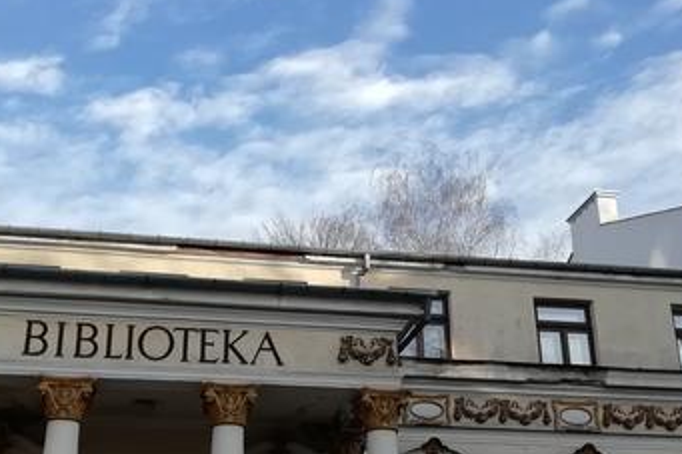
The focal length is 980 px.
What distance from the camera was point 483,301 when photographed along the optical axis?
17.7m

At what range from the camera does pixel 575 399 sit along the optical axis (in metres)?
17.0

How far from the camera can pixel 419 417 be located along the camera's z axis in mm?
16369

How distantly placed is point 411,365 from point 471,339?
1.42 m

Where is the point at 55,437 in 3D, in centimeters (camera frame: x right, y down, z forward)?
(-375, 275, 1255)

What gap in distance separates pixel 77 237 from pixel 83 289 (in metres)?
3.85

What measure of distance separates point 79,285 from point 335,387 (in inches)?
149

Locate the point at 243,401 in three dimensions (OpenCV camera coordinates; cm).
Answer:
(-134, 239, 1321)

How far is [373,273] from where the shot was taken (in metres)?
17.6

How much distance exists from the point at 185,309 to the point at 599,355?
8152 mm

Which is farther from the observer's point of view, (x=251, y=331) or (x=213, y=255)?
(x=213, y=255)

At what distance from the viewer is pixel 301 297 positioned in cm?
1366

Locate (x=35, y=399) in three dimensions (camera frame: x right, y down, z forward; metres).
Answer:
(-4.43, 2.49, 13.87)

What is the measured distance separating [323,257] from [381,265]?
1.07 m

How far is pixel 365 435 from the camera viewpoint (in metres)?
13.8

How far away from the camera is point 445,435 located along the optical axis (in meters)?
16.3

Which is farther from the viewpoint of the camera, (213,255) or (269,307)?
(213,255)

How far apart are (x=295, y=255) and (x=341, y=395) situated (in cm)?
408

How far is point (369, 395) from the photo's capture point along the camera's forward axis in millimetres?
13579

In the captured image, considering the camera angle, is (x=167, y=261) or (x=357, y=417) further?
(x=167, y=261)

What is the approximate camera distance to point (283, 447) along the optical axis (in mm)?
15738
